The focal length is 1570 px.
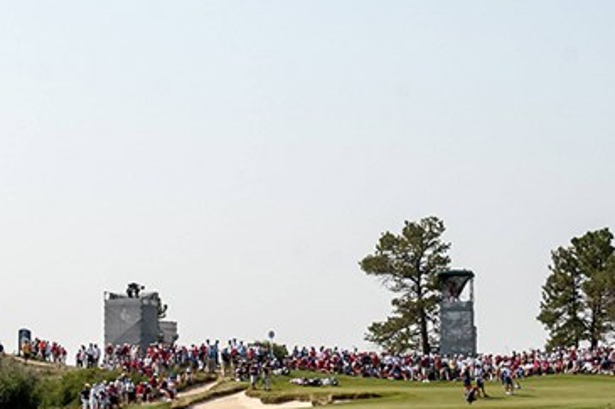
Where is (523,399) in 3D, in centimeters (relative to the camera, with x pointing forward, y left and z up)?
(6237, -864, -782)

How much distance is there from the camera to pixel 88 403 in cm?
6477

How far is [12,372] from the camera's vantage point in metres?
71.7

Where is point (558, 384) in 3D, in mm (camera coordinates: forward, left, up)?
(73630, -11883, -8517)

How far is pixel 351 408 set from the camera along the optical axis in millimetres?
57144

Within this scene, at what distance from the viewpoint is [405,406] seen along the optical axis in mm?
57666

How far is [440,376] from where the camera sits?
76.6 metres

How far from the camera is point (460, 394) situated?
6536 cm

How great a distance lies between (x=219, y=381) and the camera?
68169 mm

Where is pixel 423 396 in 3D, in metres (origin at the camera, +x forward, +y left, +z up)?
(63.57, -4.73, -7.81)

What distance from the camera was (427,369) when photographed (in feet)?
253

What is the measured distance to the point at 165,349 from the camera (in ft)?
249
